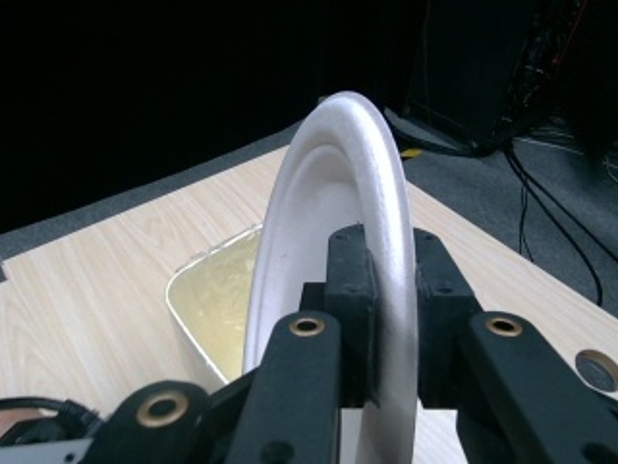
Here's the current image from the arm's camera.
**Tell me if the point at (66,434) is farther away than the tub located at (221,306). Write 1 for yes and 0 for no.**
0

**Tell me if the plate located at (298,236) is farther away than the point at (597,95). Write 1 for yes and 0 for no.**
0

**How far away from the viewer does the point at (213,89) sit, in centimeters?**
From the lens, the point at (213,89) is about 137 cm away.

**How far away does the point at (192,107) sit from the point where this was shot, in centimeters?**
Measured from the camera, the point at (192,107) is 136 cm away.

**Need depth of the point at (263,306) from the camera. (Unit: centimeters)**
The point at (263,306) appears at a camera distance of 23 cm.

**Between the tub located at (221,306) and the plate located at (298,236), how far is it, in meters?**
distance from the plate located at (298,236) to the tub located at (221,306) is roughly 0.19 m

